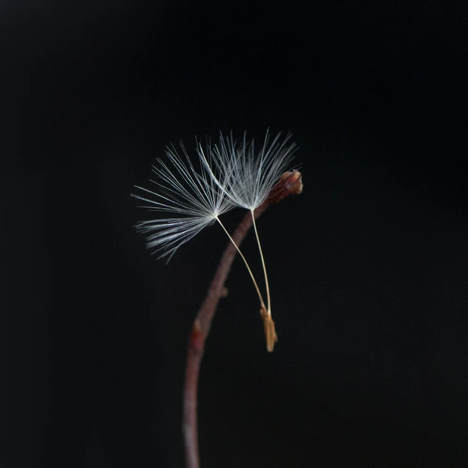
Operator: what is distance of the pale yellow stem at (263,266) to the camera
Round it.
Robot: The camera is 0.06 m from the pale yellow stem at (263,266).
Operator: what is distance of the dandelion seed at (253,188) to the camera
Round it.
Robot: The camera is 0.06 m from the dandelion seed at (253,188).
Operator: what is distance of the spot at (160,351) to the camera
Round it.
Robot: The camera is 0.08 m from the spot at (160,351).
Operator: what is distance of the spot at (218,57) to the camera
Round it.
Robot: The camera is 0.08 m from the spot at (218,57).
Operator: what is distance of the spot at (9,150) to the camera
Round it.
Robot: The camera is 0.08 m from the spot at (9,150).
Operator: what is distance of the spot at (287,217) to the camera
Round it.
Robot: The camera is 0.08 m from the spot at (287,217).
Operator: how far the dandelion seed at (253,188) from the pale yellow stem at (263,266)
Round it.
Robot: Straight line: 0.01 m.
